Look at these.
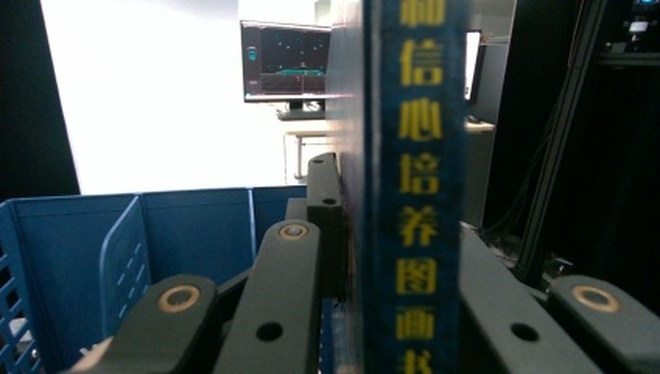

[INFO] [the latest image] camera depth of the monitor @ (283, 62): 5.2 feet.
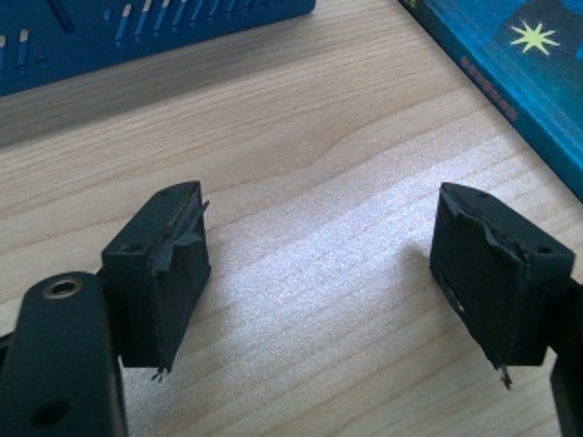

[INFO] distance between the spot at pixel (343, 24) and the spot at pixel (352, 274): 0.3 feet.
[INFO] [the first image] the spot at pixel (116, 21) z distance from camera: 4.0 feet.
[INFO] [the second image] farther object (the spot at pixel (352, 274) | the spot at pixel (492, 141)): The spot at pixel (492, 141).
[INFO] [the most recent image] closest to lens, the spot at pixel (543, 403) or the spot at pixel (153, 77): The spot at pixel (543, 403).
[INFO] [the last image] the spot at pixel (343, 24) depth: 0.5 feet.
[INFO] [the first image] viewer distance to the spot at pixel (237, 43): 4.9 feet.
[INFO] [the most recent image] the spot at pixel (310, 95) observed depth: 0.4 feet.
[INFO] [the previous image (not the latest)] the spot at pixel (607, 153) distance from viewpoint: 4.1 feet.
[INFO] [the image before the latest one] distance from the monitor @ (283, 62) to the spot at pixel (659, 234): 5.4 feet.
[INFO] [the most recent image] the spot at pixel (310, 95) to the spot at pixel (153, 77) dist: 0.2 feet.
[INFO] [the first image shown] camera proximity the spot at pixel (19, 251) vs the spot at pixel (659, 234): The spot at pixel (19, 251).
